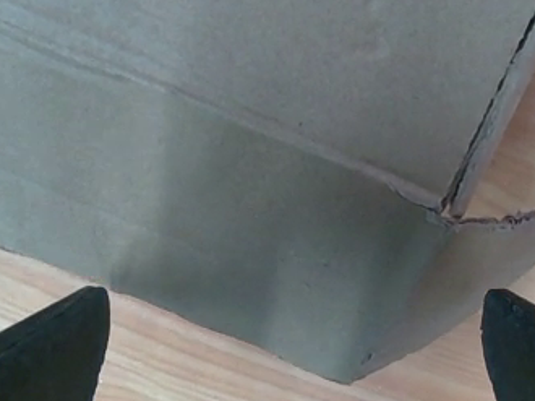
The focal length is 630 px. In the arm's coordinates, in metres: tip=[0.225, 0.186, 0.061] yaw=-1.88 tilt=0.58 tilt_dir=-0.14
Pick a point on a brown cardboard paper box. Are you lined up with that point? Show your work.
Brown cardboard paper box: at (214, 73)
Spot straight below the gripper: (271, 303)
Offset right in the image ≈ -0.009 m
Offset up in the image ≈ 0.054 m
Image right, in the arm's axes = (cos(yaw), sin(yaw)) = (cos(-1.88), sin(-1.88)) = (-0.304, -0.953)
Image up, in the arm's axes = (-sin(yaw), cos(yaw)) = (0.953, -0.304)
Move = offset right × image right + offset up × image up = -0.009 × (-0.304, -0.953) + 0.054 × (0.953, -0.304) = (0.054, -0.008) m
Goal = tip + move = (0.225, 0.186) + (0.054, -0.008) = (0.279, 0.178) m
Length of the move = √(0.054² + (-0.008)²) = 0.055 m
Lined up (within 0.02 m)? 0.055 ≥ 0.02, so no
